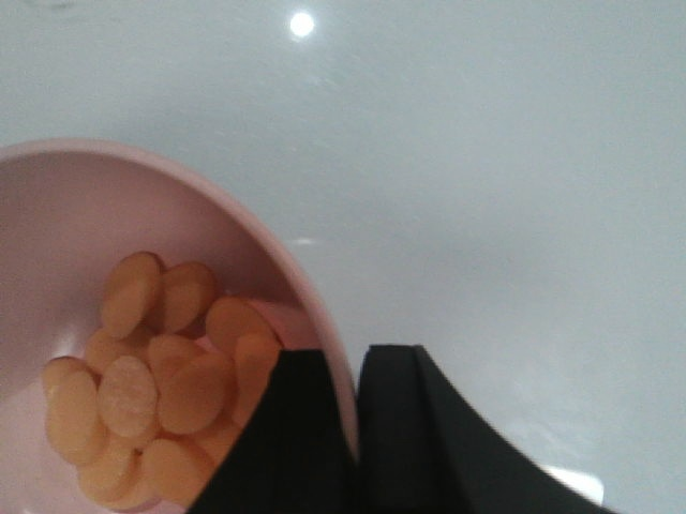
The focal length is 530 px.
Comparing how far the spot at (660, 403) and the spot at (143, 444) are from the camera, the farther is the spot at (660, 403).
The depth gap between the spot at (371, 431) and the farther spot at (661, 428) is 11 cm.
The spot at (371, 431) and the spot at (198, 71) are 21 cm apart.
The spot at (660, 403) lies at a distance from the spot at (143, 444) of about 18 cm.
Between the spot at (661, 428) and the spot at (180, 97), the distance is 24 cm.
Seen from the camera, the spot at (42, 226) lies at a depth of 14 cm.
From the lens, the spot at (180, 97) is about 24 cm away.
The photo places the spot at (198, 71) at a depth of 24 cm.
